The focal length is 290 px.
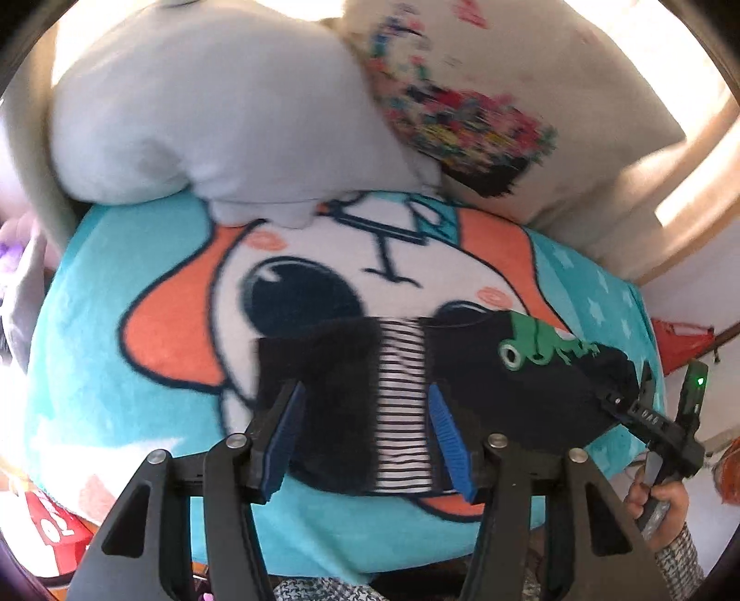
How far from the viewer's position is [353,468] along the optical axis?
0.171 meters

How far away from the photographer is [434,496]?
0.192 metres

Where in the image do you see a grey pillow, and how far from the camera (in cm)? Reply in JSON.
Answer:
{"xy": [208, 115], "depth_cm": 14.7}

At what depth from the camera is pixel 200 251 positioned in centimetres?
21.9

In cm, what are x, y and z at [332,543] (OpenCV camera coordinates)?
(-2.6, 16.9, 15.4)

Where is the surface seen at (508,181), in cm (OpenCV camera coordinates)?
(15.2, -14.0, 25.7)

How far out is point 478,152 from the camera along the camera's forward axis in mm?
229

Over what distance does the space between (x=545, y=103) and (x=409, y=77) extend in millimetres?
115

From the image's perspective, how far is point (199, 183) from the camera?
21.0 cm

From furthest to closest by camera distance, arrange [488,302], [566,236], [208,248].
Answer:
[566,236], [488,302], [208,248]

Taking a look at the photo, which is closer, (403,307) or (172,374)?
(172,374)

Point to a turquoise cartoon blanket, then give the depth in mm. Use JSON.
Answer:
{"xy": [138, 393], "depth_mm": 155}

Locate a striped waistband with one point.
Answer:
[401, 407]

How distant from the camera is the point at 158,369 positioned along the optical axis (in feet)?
0.552

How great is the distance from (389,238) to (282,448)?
0.241 metres

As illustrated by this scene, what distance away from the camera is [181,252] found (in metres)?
0.212

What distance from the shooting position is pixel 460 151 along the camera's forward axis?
0.769 feet

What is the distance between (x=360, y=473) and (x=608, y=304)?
53.4 centimetres

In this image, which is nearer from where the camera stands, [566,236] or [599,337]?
[599,337]

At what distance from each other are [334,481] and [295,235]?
0.211 meters
